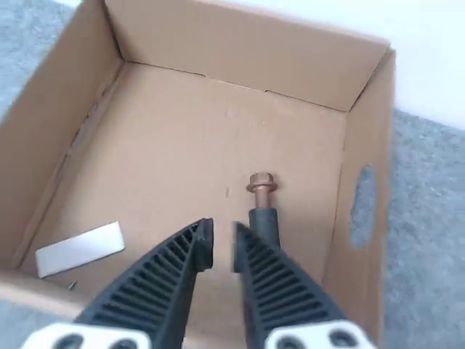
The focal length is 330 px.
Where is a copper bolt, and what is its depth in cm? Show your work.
Pixel: (262, 185)
Opposite edges: (255, 173), (270, 203)
Apparent size = √((270 - 255)² + (203 - 173)²) = 34 px
Real size ≈ 2.2 cm
Depth = focal length · real size / apparent size = 330 · 2.2 / 34 = 21.4 cm
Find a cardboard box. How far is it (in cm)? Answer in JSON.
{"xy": [160, 101], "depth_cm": 24.6}
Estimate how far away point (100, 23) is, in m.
0.22
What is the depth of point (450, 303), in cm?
20.8
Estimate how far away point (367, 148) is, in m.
0.20
